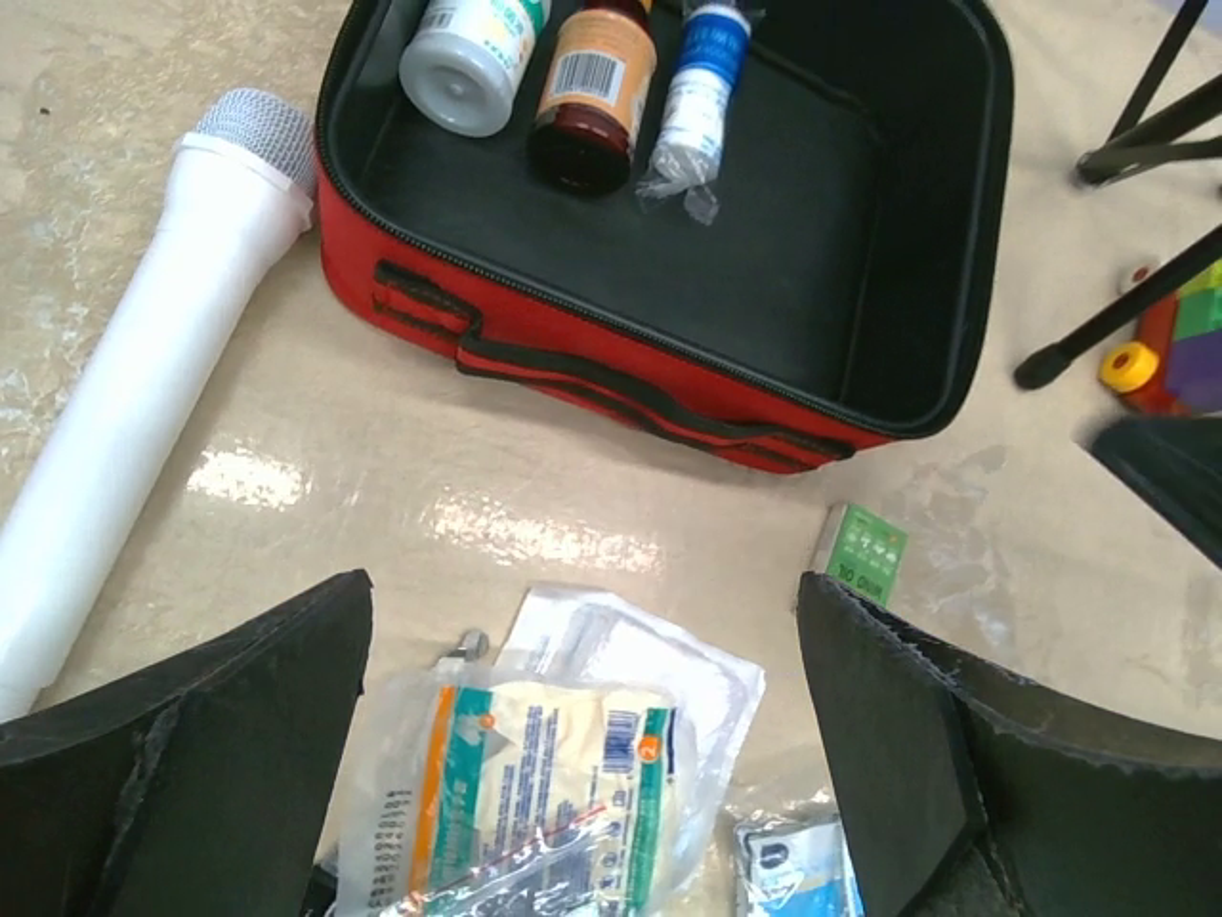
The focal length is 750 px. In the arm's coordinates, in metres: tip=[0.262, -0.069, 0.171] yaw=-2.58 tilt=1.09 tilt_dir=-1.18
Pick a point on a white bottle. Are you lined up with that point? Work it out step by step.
White bottle: pixel (464, 62)
Where the gripper would land, going straight down: (475, 608)
Offset right in the image ≈ -0.021 m
Offset up in the image ≈ 0.202 m
Image right, in the arm's axes = (cos(yaw), sin(yaw)) = (cos(-2.58), sin(-2.58)) = (-0.846, -0.533)
Image up, in the arm's axes = (-sin(yaw), cos(yaw)) = (0.533, -0.846)
Move = offset right × image right + offset up × image up = -0.021 × (-0.846, -0.533) + 0.202 × (0.533, -0.846) = (0.125, -0.160) m
Target = tip + move = (0.262, -0.069) + (0.125, -0.160) = (0.387, -0.229) m
Distance to move = √(0.125² + (-0.160)²) = 0.203 m
Lined up (within 0.02 m)? 0.203 ≥ 0.02, so no
